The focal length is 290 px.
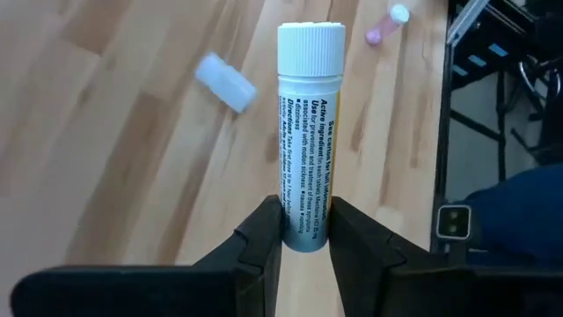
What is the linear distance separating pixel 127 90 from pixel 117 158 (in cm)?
7.0

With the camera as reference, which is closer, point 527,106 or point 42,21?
point 42,21

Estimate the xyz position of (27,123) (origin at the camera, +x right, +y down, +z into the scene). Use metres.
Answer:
(-0.222, -0.032, 0.244)

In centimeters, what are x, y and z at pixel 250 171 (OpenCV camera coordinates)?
(-3.6, 1.1, 31.3)

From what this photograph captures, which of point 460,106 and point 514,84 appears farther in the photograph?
point 514,84

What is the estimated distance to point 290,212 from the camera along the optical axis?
0.318 ft

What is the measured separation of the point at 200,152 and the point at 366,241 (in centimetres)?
25.2

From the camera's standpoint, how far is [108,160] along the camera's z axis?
0.861 ft

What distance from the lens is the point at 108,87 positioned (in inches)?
10.80

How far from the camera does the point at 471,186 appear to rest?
1630mm

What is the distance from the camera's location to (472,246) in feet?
1.15

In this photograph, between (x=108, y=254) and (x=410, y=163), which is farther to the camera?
(x=410, y=163)

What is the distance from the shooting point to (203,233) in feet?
0.93

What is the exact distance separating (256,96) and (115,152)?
158 millimetres

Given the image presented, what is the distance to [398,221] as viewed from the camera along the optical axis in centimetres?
37.9

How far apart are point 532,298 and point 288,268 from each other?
0.29 metres

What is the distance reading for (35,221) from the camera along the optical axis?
23.4 centimetres
